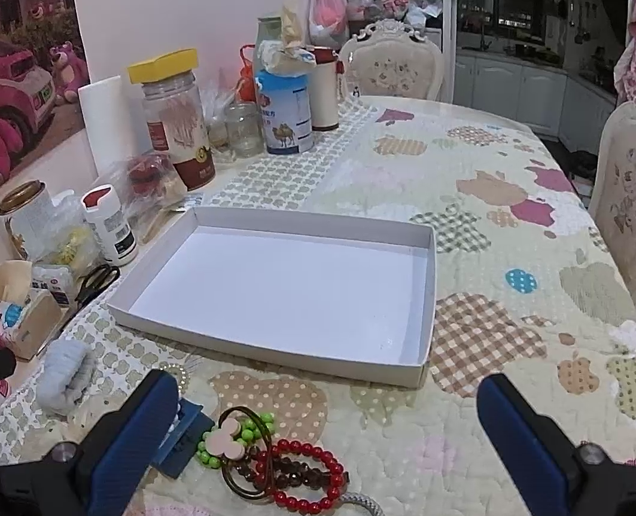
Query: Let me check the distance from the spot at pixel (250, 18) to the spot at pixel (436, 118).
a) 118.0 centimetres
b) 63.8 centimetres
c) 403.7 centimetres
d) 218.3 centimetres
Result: b) 63.8 centimetres
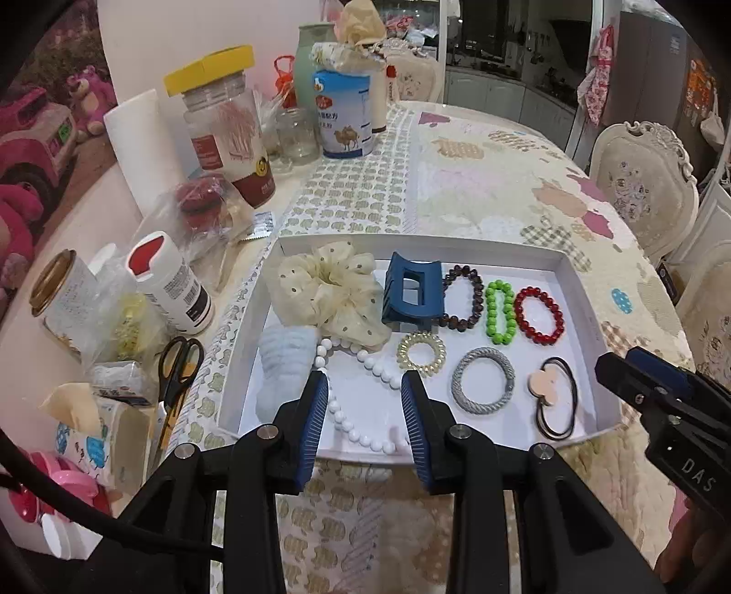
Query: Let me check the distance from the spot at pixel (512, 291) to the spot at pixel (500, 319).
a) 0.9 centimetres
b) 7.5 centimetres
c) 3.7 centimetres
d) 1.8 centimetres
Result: c) 3.7 centimetres
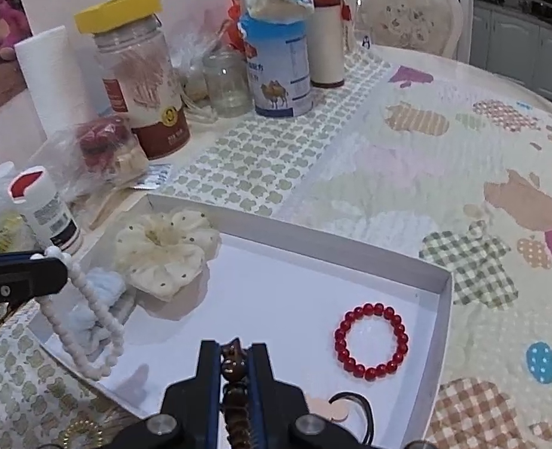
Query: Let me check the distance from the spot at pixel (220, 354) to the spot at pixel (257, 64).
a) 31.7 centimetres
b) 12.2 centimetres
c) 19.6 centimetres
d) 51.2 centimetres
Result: d) 51.2 centimetres
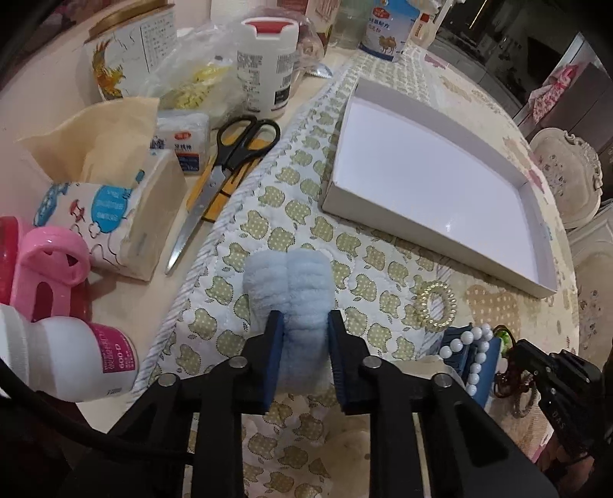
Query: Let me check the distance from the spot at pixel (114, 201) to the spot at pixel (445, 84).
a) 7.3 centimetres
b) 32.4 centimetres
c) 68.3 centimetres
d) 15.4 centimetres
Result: c) 68.3 centimetres
